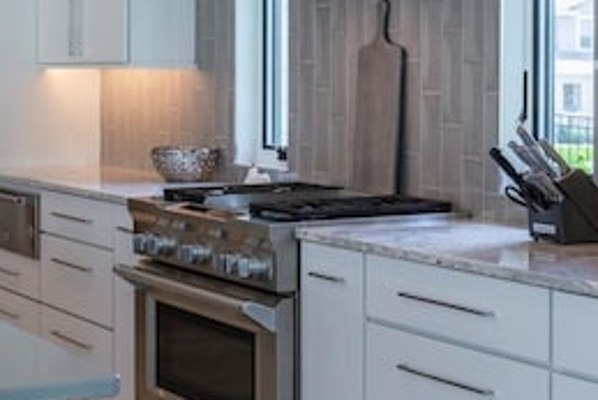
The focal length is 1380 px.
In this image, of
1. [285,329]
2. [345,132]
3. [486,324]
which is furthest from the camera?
[345,132]

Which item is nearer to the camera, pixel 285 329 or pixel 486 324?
pixel 486 324

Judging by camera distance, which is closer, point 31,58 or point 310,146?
point 310,146

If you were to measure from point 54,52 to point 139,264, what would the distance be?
59.6 inches

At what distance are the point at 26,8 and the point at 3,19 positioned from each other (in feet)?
0.38

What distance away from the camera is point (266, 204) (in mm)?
3759

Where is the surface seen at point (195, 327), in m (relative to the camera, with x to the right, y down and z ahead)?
(-0.30, 0.37, 4.03)

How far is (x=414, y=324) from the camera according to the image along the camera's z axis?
129 inches

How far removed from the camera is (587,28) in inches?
144

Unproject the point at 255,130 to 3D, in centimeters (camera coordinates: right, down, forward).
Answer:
(-16, -25, 495)

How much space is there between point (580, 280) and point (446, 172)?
3.89 ft

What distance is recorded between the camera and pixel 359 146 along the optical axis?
4.19 m

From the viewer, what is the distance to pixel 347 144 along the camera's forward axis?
4.33 m

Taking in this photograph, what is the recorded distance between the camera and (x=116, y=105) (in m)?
5.71

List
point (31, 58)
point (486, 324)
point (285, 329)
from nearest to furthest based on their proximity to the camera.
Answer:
1. point (486, 324)
2. point (285, 329)
3. point (31, 58)

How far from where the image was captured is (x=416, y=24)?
4017 mm

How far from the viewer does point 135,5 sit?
502cm

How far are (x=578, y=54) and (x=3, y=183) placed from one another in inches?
99.3

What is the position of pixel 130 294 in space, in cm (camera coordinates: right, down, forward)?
(-55, 31, 455)

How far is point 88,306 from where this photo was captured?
4.78 m

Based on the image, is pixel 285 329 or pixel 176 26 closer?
pixel 285 329

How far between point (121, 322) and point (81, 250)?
1.14 ft

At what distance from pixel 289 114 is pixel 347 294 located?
1252mm
